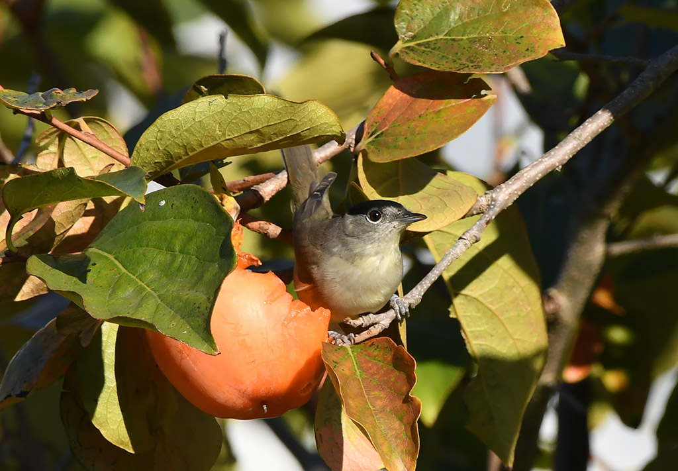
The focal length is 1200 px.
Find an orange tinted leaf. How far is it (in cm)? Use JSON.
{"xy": [422, 114], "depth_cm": 50.0}
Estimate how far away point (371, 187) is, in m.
0.503
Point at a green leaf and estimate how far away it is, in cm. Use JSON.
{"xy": [497, 321], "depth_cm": 53.4}
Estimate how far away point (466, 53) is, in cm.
48.7
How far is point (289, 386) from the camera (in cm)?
45.6
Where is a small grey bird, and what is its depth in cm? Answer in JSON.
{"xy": [343, 244], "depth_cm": 58.6}
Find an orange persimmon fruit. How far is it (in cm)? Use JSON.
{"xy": [249, 348], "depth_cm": 44.9}
